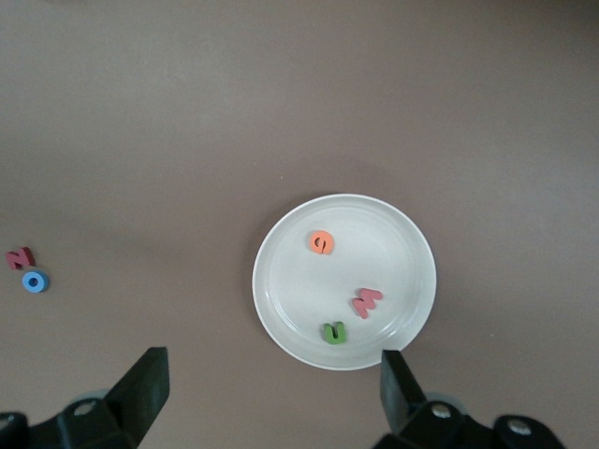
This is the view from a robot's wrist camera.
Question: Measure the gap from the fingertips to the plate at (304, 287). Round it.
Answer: I estimate 25 cm.

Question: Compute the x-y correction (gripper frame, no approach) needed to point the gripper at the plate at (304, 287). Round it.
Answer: Go 2 cm right and 4 cm down.

